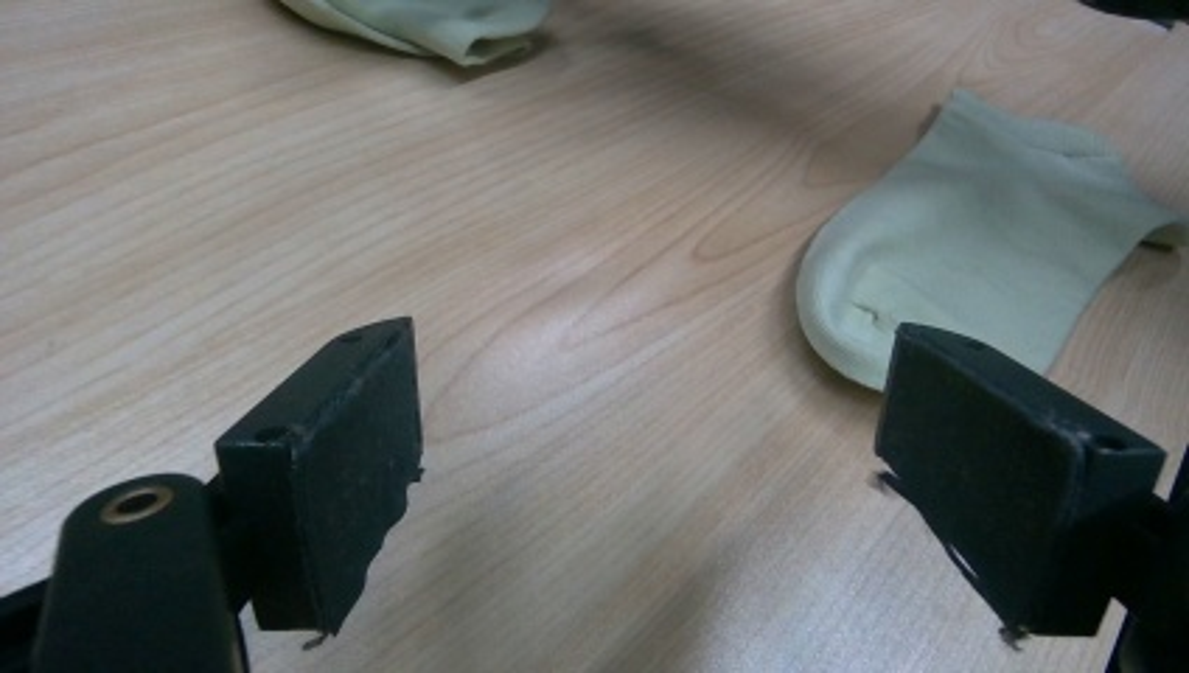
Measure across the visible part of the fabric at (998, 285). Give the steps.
Physical size: about 7.6 cm
Endpoints: (889, 175), (1059, 346)
Size in pixels = sqrt((1059 - 889)^2 + (346 - 175)^2) = 241 px
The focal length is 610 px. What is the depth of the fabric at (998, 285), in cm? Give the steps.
Depth = focal length * physical size / size in pixels = 610 * 7.6 / 241 = 19.2 cm
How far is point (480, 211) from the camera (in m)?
0.166
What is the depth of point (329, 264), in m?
0.146
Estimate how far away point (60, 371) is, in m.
0.119
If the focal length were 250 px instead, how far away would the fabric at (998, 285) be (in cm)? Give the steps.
Depth = focal length * physical size / size in pixels = 250 * 7.6 / 241 = 7.9 cm
